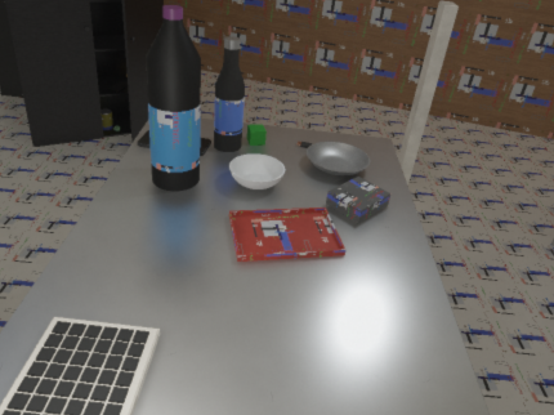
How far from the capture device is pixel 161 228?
2.493ft

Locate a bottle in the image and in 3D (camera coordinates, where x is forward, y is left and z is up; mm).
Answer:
(174,105), at (757, 167, 167)

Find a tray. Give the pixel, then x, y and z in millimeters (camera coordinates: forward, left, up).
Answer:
(284, 233), at (775, -12, -42)

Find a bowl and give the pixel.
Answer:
(257,170)

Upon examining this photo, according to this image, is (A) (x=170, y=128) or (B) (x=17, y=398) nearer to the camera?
(B) (x=17, y=398)

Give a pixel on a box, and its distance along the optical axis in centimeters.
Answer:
(358,199), 83.6 centimeters

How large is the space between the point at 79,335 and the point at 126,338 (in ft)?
0.18

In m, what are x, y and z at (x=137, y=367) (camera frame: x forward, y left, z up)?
(0.533, 0.155, -0.177)

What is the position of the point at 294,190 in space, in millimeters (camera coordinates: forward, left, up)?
(893, -33, 34)

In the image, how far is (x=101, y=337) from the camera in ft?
1.83

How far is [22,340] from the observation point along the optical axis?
56.4 cm

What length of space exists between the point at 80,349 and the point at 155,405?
0.357ft

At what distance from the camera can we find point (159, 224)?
768mm

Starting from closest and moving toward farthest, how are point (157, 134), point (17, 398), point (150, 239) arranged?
point (17, 398) < point (150, 239) < point (157, 134)

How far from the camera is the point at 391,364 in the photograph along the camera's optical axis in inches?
23.17

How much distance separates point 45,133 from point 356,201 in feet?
7.39

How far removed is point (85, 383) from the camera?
0.51 meters

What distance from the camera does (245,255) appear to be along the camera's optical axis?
709mm

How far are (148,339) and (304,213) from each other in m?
0.36

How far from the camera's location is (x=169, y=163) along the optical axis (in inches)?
32.19

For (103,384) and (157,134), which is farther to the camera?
(157,134)
